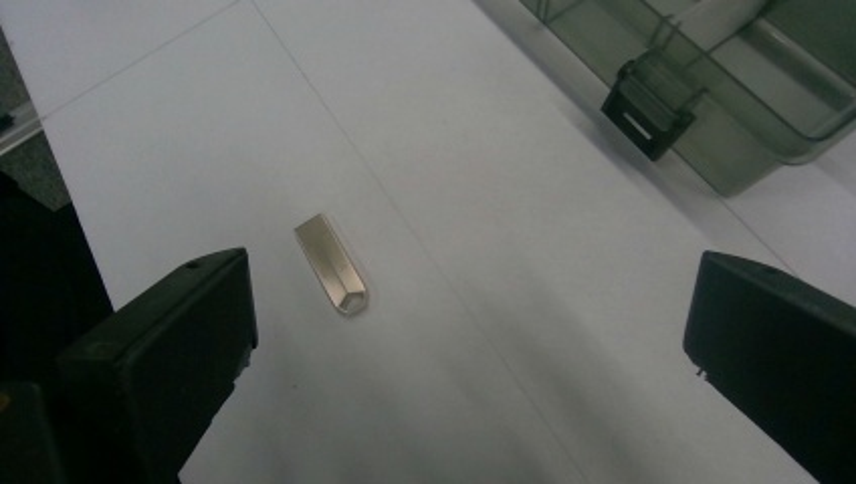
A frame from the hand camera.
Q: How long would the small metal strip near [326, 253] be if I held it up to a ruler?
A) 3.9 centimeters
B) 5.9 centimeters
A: A)
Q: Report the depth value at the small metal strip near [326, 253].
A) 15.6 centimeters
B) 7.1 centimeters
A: A)
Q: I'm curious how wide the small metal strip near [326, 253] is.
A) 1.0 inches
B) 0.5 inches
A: B)
